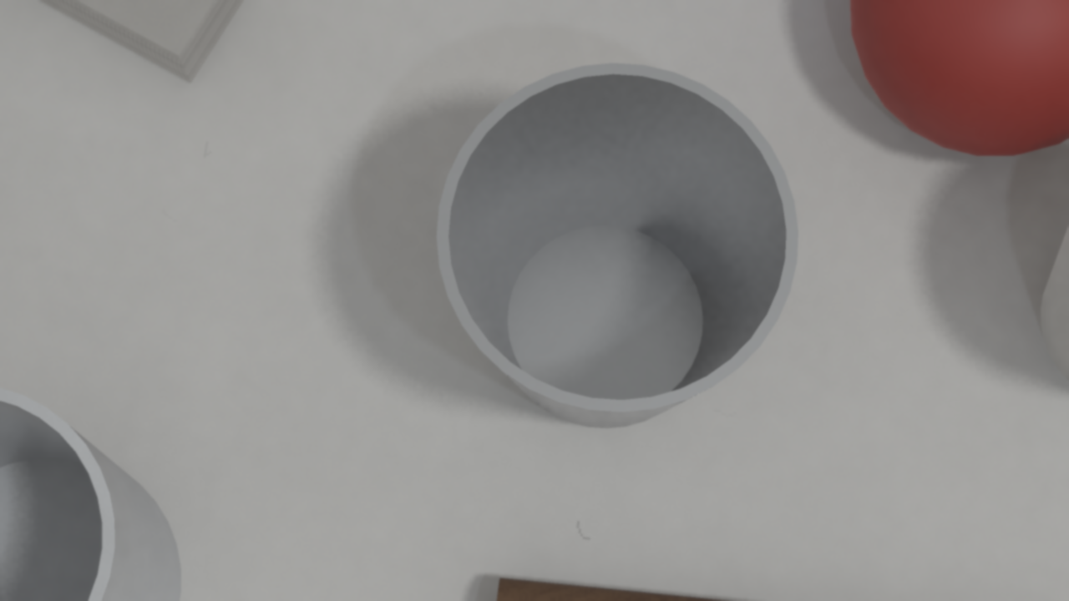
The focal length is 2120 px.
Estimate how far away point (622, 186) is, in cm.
60.2
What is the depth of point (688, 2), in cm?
64.9
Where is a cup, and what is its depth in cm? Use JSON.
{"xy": [616, 240], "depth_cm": 62.7}
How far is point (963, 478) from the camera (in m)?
0.615
